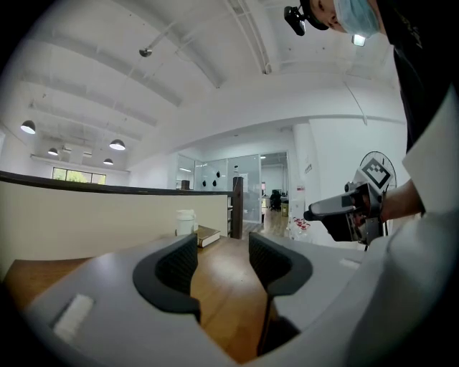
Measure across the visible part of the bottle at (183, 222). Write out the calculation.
Physical span ≈ 7.5 cm
Endpoints: (176, 222), (195, 222)
Apparent span = 195 - 176 = 19 px
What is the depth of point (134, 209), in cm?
40.4
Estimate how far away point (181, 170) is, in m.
3.841
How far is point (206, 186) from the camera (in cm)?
452.0
